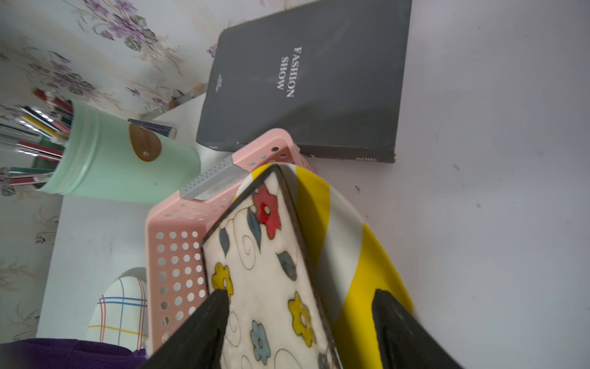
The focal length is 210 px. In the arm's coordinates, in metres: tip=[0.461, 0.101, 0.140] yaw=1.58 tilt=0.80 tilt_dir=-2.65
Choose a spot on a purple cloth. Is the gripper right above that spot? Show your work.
Purple cloth: at (83, 355)
Going straight down, the gripper lands at: (320, 287)
Error right in the picture ≈ -0.251 m
Error up in the picture ≈ -0.083 m
Picture right, in the arm's axes = (cos(yaw), sin(yaw)) = (cos(1.58), sin(1.58)) = (-0.009, 1.000)
Picture up, in the arm's axes = (-sin(yaw), cos(yaw)) = (-1.000, -0.009)
Move = error right * picture right + error up * picture up = -0.251 * (-0.009, 1.000) + (-0.083) * (-1.000, -0.009) = (0.085, -0.250) m
Goal = tip + move = (0.461, 0.101) + (0.085, -0.250) = (0.546, -0.149) m
Length of the move = sqrt(0.085^2 + (-0.250)^2) = 0.264 m
Lined up (within 0.02 m)? 0.264 >= 0.02, so no
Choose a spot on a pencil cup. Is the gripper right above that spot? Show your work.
Pencil cup: at (123, 163)
Going straight down, the gripper lands at: (320, 287)
Error right in the picture ≈ -0.256 m
Error up in the picture ≈ 0.107 m
Picture right, in the arm's axes = (cos(yaw), sin(yaw)) = (cos(1.58), sin(1.58)) = (-0.009, 1.000)
Picture up, in the arm's axes = (-sin(yaw), cos(yaw)) = (-1.000, -0.009)
Move = error right * picture right + error up * picture up = -0.256 * (-0.009, 1.000) + 0.107 * (-1.000, -0.009) = (-0.105, -0.257) m
Goal = tip + move = (0.461, 0.101) + (-0.105, -0.257) = (0.356, -0.156) m
Length of the move = sqrt((-0.105)^2 + (-0.257)^2) = 0.278 m
Lined up (within 0.02 m)? 0.278 >= 0.02, so no
